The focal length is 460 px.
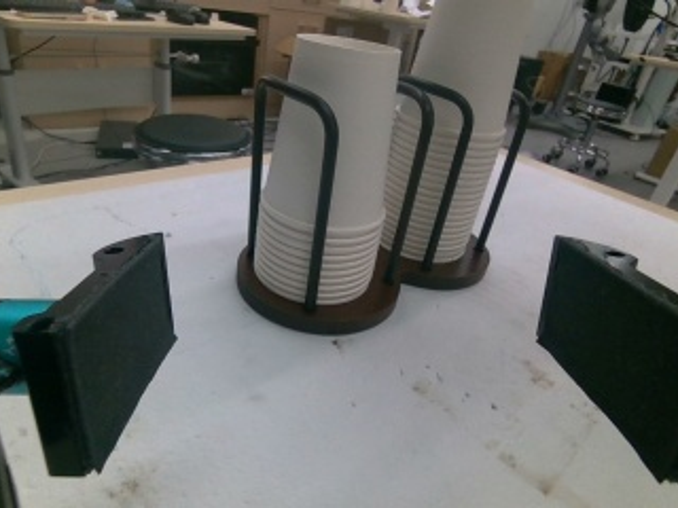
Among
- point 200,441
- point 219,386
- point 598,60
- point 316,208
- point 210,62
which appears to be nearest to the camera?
point 200,441

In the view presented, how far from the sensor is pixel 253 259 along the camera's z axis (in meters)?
0.295

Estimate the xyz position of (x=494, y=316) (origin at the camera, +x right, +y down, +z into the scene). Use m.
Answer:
(0.104, 0.042, 0.315)

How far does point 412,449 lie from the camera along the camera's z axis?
21.0cm

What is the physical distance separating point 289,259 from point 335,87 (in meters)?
0.095

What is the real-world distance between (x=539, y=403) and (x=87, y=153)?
7.359 ft

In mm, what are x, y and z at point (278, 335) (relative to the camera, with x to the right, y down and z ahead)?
(-35, 46, 260)

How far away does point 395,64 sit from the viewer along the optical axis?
9.01 inches

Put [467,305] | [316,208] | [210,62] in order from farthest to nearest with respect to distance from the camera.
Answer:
[210,62], [467,305], [316,208]

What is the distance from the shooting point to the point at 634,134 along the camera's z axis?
395.3 centimetres

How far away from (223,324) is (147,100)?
6.947 feet

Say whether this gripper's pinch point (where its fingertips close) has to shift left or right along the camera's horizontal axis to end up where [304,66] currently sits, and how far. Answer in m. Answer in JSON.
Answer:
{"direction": "left", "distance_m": 0.021}

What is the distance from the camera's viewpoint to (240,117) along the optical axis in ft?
9.205

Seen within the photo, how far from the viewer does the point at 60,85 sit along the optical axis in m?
1.799

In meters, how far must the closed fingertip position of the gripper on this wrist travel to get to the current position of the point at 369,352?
0.157

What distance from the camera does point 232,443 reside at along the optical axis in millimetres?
196

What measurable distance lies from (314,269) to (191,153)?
0.967 m

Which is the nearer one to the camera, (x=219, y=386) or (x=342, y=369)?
(x=219, y=386)

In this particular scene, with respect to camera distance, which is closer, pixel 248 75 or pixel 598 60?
pixel 248 75

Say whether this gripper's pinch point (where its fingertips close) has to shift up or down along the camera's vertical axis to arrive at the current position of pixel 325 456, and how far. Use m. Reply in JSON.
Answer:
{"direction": "down", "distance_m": 0.080}

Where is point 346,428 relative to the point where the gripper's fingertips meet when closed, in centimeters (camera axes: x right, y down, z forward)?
(0.0, 7.4, 10.0)

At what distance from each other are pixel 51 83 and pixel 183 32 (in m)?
0.746

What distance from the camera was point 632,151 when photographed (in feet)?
12.308

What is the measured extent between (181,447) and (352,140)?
0.529 ft

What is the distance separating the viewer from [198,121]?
1.316 m

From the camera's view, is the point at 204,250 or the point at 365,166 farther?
the point at 204,250

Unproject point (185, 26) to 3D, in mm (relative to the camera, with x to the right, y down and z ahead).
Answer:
(-499, -739, 1459)
